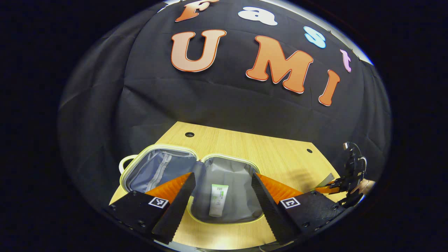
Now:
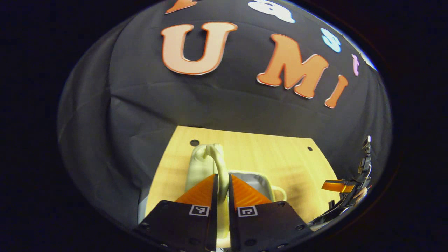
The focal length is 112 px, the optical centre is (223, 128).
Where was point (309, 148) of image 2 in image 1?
[309, 150]
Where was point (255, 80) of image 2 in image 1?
[245, 75]
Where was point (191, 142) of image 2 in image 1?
[186, 134]
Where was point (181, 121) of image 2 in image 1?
[181, 116]
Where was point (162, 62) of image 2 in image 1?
[170, 61]
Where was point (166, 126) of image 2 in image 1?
[166, 121]
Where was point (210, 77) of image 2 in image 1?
[207, 74]
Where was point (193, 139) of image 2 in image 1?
[188, 132]
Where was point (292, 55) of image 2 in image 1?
[275, 52]
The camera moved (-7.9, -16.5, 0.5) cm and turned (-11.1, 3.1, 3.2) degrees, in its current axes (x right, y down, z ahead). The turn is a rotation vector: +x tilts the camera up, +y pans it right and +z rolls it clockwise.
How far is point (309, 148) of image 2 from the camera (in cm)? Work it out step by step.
Same point in image 1: (309, 150)
Lens distortion: too large to triangulate
Depth by eye ~ 72.1 cm
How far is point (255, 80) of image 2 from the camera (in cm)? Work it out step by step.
Same point in image 1: (245, 75)
Lens distortion: too large to triangulate
Depth by eye ~ 45.5 cm
